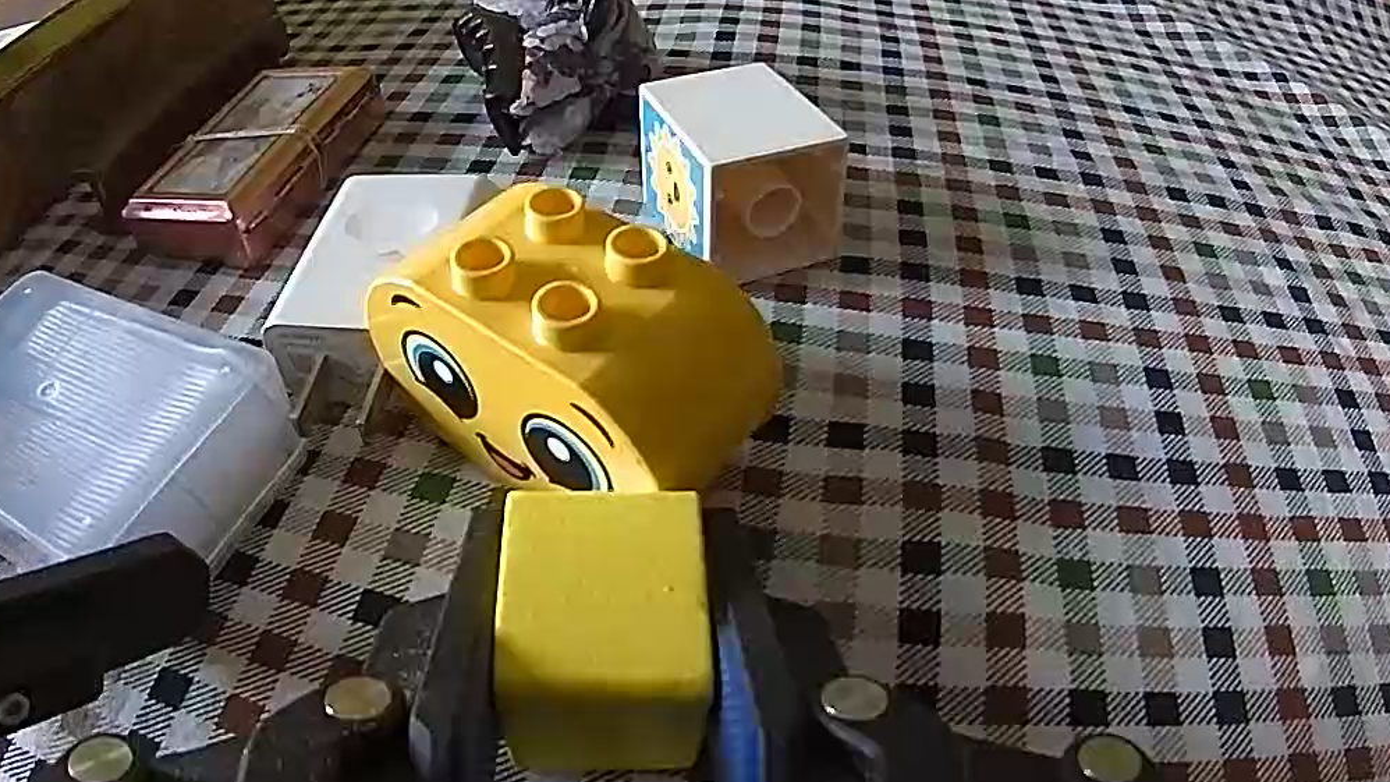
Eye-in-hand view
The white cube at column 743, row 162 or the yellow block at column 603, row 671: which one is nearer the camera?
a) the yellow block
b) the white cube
a
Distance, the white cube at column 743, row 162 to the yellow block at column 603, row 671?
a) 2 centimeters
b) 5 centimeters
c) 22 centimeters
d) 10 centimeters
d
